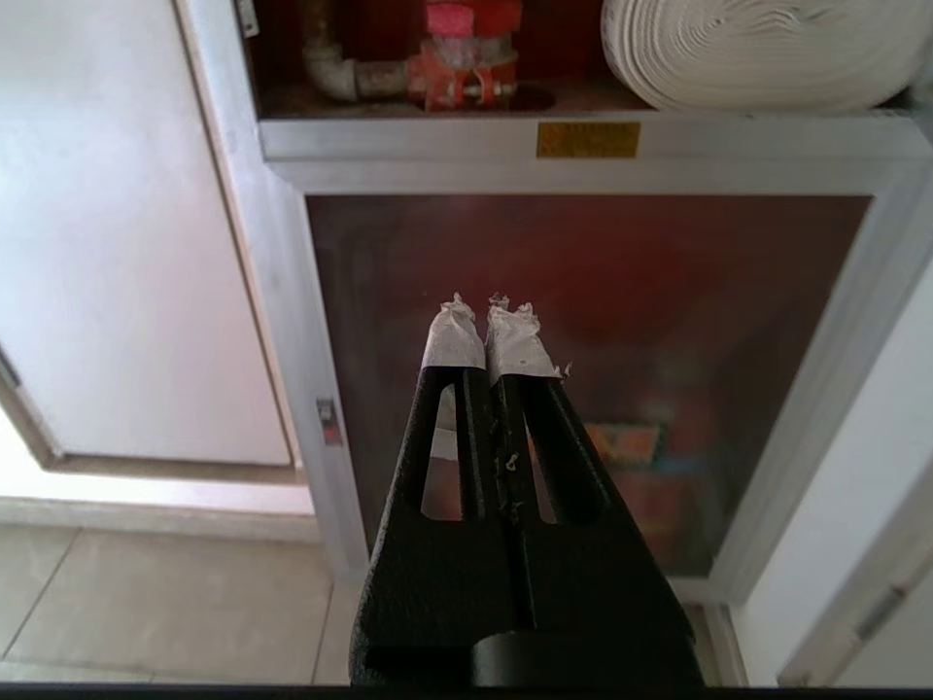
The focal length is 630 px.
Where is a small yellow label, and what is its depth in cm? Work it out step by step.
Pixel: (570, 139)
Edges: (537, 140), (639, 140)
Size in the image = 639 - 537 = 102 px
Actual size ≈ 9.3 cm
Depth = focal length × actual size / size in the image = 630 × 9.3 / 102 = 57.4 cm
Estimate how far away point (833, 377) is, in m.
0.728
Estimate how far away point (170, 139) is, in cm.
85.0
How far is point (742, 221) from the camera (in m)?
0.621
